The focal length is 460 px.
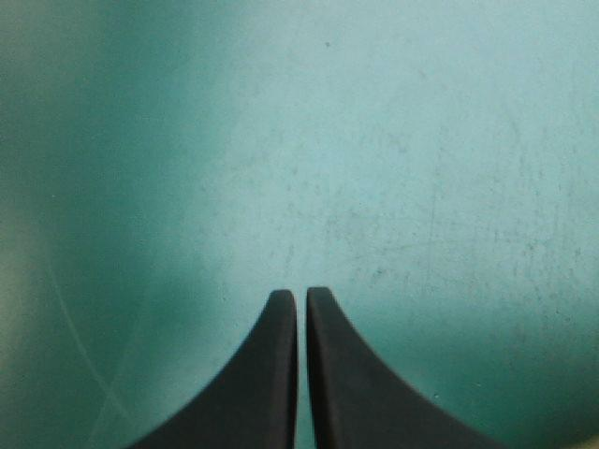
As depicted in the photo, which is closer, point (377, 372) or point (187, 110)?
point (377, 372)

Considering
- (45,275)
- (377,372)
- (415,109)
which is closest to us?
(377,372)

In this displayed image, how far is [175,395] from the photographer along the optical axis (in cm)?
23.2

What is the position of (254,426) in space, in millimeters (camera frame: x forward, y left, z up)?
(63, 6, -30)

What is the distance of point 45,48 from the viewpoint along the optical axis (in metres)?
0.24

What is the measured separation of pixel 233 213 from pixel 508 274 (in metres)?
0.18

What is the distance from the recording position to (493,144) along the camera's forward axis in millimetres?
315

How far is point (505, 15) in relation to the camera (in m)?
0.34

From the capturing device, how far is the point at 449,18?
32.0 cm

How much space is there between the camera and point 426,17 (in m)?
0.32

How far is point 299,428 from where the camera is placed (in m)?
0.25

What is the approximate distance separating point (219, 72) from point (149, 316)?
139 millimetres

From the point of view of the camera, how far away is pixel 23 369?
0.704 ft

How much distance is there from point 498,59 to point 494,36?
0.02 metres

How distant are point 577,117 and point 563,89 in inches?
0.89

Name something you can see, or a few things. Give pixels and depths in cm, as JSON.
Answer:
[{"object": "teal-green cover", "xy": [421, 169], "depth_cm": 29.5}]

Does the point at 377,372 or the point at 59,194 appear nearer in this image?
the point at 377,372

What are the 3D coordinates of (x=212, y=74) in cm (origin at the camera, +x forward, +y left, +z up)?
(26.4, 4.7, 7.2)
